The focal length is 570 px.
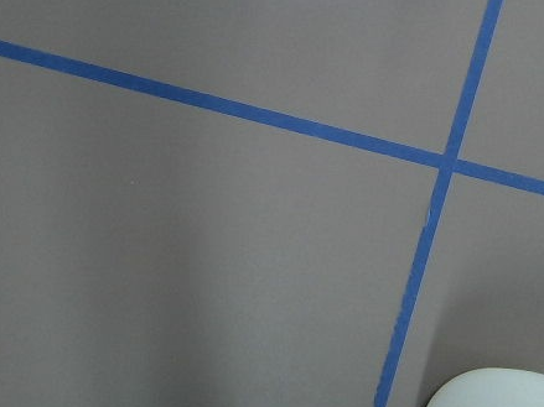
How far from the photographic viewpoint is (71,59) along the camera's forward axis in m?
0.378

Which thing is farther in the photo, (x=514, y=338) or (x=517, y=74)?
(x=514, y=338)

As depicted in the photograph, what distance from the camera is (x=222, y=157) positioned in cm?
39.1

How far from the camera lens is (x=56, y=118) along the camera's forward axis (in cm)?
38.4

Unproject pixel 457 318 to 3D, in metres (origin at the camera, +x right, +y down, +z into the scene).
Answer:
(0.134, 0.083, 0.414)

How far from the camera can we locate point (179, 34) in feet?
1.239

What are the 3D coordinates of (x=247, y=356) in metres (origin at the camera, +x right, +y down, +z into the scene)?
(-0.017, 0.109, 0.413)

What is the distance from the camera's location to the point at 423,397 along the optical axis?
1.383 ft

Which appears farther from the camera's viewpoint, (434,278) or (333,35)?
(434,278)

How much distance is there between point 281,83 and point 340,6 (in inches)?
2.54

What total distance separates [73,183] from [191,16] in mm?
137

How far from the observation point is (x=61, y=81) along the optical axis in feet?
1.248

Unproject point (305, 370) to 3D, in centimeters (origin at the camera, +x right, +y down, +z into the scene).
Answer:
(2.4, 11.9, 41.6)

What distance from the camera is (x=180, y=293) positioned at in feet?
1.327

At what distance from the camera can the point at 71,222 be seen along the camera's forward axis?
1.294 ft

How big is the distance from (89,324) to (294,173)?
0.578 ft

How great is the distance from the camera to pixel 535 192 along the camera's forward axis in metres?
0.401

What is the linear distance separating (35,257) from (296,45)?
0.229 m

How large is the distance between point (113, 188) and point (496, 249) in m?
0.271

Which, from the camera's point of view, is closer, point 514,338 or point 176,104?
point 176,104

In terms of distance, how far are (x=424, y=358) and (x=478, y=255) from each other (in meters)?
0.084
